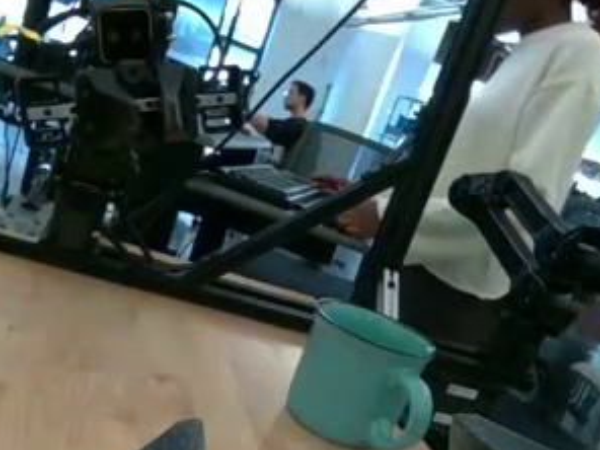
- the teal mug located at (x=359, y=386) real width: 11 cm
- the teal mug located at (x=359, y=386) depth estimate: 52 cm
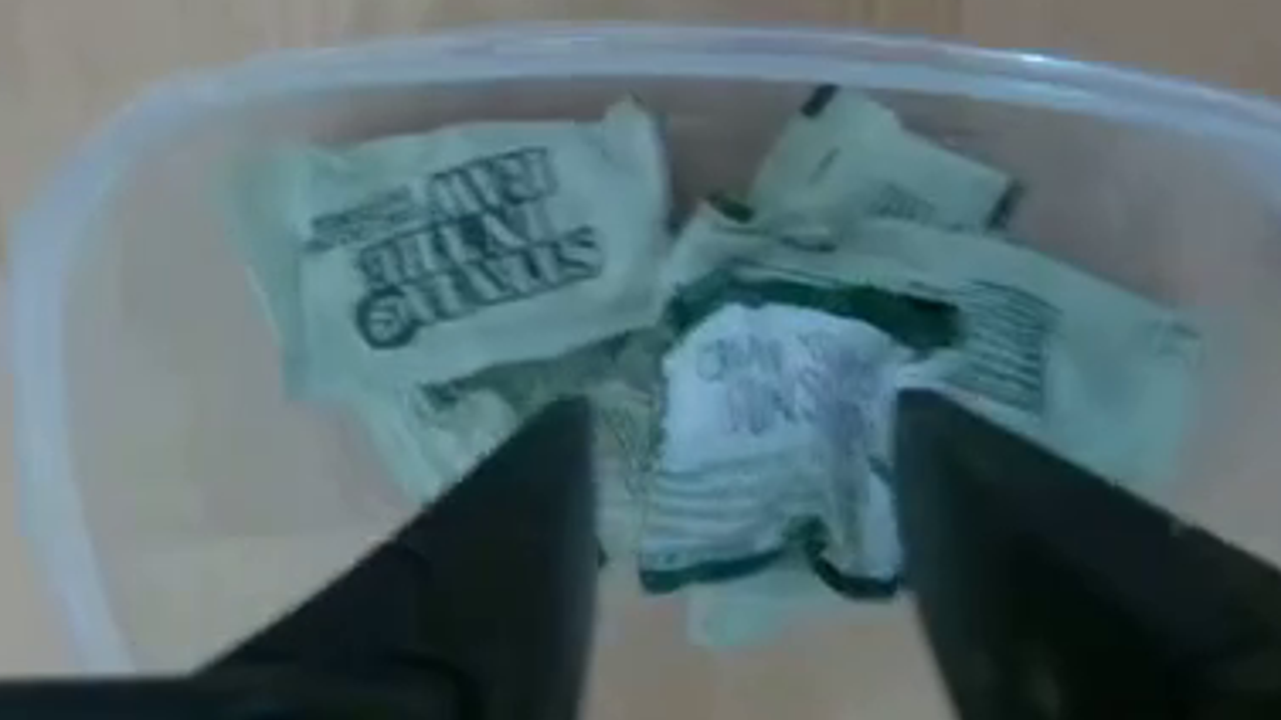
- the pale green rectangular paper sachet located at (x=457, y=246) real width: 3 cm
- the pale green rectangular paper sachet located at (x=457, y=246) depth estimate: 13 cm
